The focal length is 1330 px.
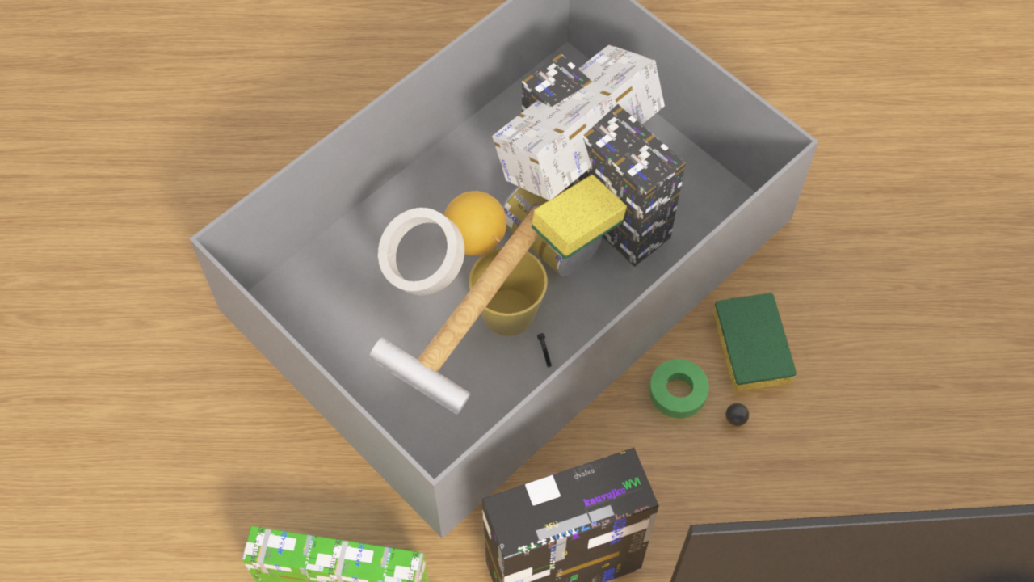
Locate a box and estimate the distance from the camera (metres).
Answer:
(559,129), 1.516 metres

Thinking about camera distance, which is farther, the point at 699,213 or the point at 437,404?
the point at 699,213

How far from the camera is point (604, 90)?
1.551 m

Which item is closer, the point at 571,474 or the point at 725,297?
the point at 571,474

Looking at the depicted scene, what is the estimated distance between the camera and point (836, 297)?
1628 millimetres

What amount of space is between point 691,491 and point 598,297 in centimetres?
26.5

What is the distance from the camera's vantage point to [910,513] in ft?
3.291

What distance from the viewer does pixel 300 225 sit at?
5.308ft

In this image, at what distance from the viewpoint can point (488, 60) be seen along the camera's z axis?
5.530 ft

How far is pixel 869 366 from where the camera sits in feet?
5.196

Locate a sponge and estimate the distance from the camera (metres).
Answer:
(578, 217), 1.526 metres

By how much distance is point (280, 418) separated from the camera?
5.090ft

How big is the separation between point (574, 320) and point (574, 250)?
0.113 meters

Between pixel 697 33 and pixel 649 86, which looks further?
pixel 697 33

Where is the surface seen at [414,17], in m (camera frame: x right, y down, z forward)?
(-0.142, -0.377, 1.836)

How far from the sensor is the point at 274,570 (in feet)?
4.553

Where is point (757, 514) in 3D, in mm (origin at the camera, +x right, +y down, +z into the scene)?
(270, 251, 1496)

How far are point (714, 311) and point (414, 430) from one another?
15.27 inches

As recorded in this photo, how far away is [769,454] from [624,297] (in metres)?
0.257
